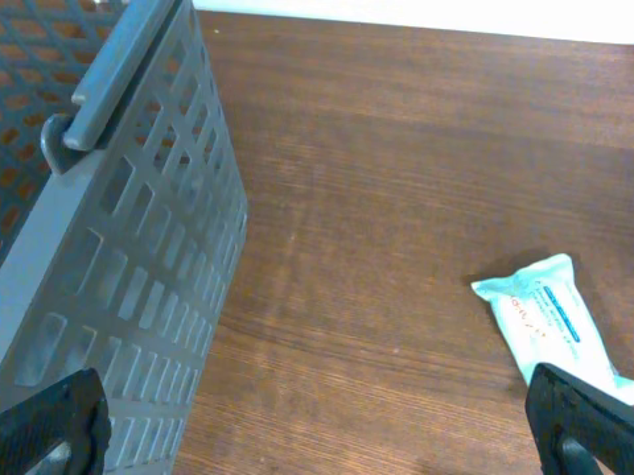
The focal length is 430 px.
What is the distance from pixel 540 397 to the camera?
90 mm

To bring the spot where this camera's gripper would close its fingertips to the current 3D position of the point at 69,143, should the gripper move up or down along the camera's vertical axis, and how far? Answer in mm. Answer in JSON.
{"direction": "up", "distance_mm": 66}

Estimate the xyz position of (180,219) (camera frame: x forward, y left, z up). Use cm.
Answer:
(26.7, 8.5, 1.1)

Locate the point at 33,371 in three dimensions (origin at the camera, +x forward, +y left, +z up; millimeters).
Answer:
(156, 104, -49)

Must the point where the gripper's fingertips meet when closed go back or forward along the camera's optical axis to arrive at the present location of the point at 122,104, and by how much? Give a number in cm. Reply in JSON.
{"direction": "forward", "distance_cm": 7.2}

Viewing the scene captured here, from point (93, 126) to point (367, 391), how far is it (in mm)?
300

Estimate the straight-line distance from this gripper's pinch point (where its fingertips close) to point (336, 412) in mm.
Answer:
288

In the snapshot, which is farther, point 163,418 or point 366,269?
point 366,269

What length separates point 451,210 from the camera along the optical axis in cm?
42.6

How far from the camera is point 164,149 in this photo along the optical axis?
0.248 meters

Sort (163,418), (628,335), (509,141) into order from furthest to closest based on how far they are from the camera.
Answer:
(509,141), (628,335), (163,418)

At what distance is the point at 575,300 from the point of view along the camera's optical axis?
1.111ft

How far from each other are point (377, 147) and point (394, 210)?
81 millimetres

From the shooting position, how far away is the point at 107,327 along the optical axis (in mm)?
203

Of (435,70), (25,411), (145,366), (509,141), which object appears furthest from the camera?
(435,70)

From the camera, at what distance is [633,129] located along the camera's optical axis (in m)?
0.437

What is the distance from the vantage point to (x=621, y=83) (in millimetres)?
463

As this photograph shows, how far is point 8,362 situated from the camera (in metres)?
0.128

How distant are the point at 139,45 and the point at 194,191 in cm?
12.4

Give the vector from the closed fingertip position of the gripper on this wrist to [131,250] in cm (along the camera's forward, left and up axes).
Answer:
(11.8, 9.2, 2.8)

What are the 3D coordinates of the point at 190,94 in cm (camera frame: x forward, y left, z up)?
(25.7, 7.5, 8.6)

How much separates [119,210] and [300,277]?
0.784 ft

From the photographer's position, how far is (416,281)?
1.312 feet

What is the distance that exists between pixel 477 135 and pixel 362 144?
0.124 metres

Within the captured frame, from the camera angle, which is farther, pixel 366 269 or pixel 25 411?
pixel 366 269

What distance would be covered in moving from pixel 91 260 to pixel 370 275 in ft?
0.892

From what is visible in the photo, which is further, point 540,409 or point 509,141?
point 509,141
